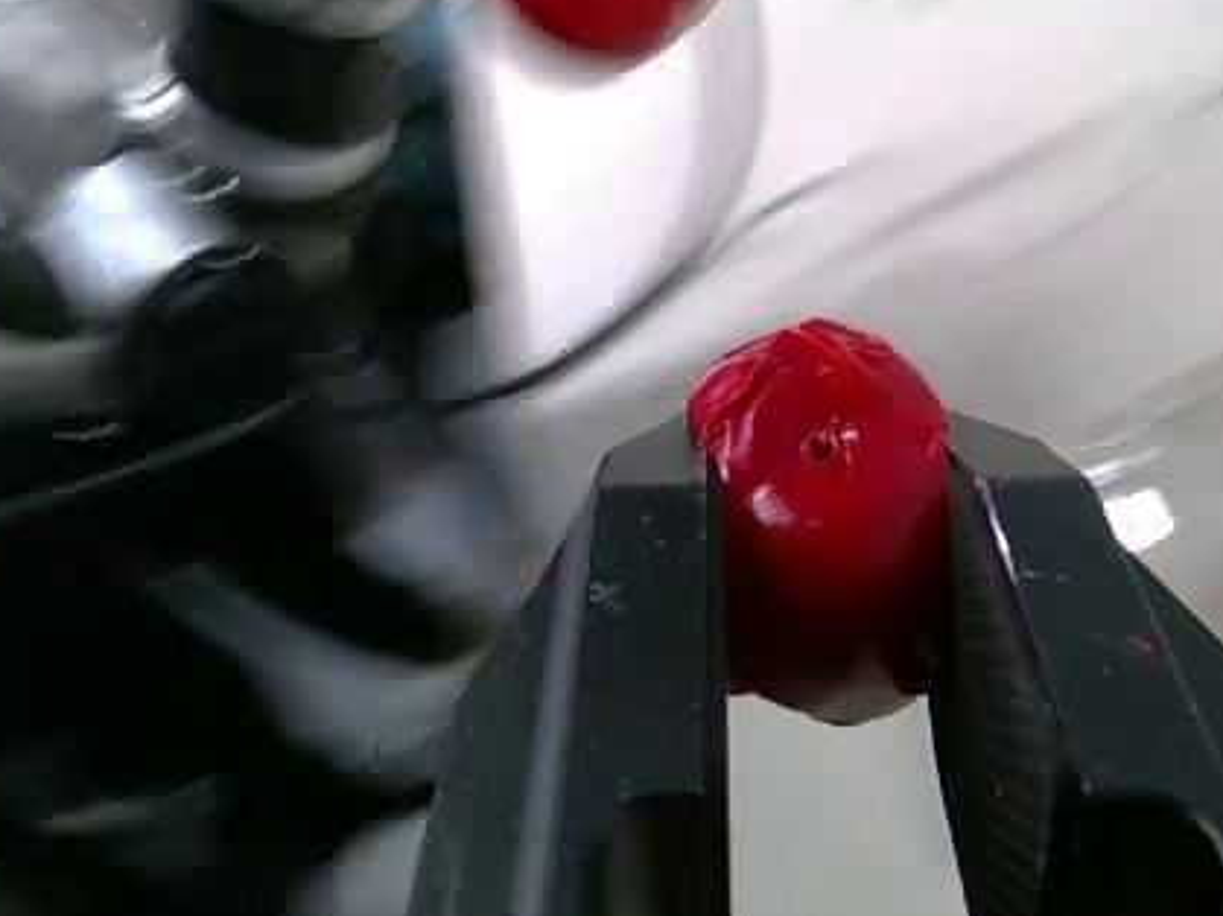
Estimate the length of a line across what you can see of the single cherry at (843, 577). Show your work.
Real size: about 3.0 cm
Opposite edges: (803, 323), (866, 721)
Size in the image = sqrt((866 - 803)^2 + (721 - 323)^2) = 403 px
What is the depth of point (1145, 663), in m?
0.063
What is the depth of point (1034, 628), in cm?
6.4
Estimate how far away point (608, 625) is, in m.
0.065
